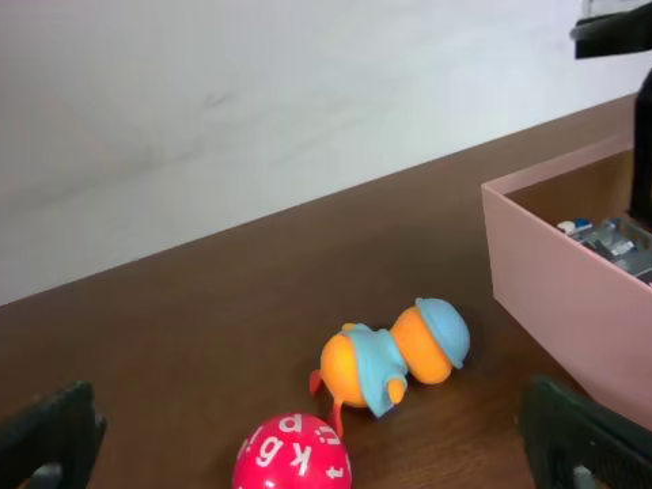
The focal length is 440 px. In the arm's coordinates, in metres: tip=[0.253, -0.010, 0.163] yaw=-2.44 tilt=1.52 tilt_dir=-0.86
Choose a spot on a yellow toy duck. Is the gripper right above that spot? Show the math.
Yellow toy duck: pixel (371, 357)
Where the gripper would land: below the picture
Error right in the picture ≈ 0.000 m
Error up in the picture ≈ 0.149 m
Picture right, in the arm's axes = (cos(yaw), sin(yaw)) = (cos(-2.44), sin(-2.44)) = (-0.764, -0.645)
Picture up, in the arm's axes = (-sin(yaw), cos(yaw)) = (0.645, -0.764)
Move = error right × picture right + error up × picture up = 0.000 × (-0.764, -0.645) + 0.149 × (0.645, -0.764) = (0.096, -0.114) m
New position = tip + move = (0.253, -0.010) + (0.096, -0.114) = (0.349, -0.124) m
Length of the move = √(0.096² + (-0.114)²) = 0.149 m
Lined up (within 0.02 m)? 0.149 ≥ 0.02, so no
